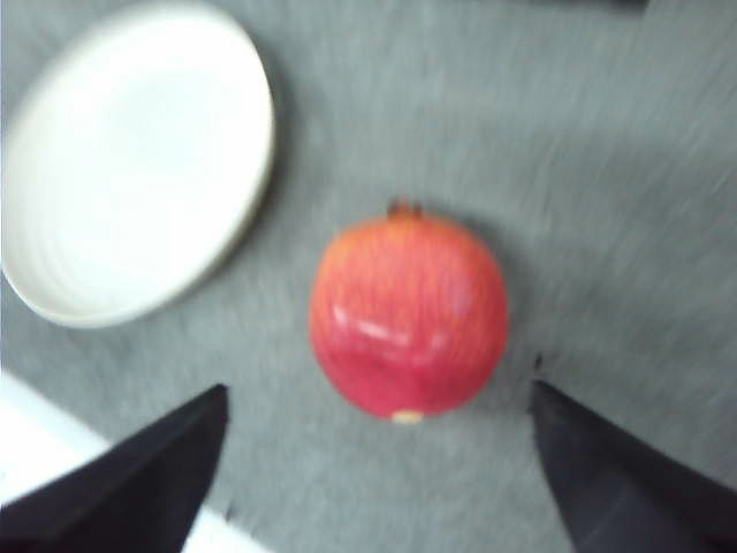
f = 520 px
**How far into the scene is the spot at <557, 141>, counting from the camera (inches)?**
9.3 in.

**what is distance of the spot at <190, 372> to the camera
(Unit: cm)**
27.5 cm.

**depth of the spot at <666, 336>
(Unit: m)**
0.203 m.

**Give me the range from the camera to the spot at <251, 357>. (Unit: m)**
0.264 m.

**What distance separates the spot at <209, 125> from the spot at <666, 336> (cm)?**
26.4 cm.

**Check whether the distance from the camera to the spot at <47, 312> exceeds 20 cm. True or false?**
True.

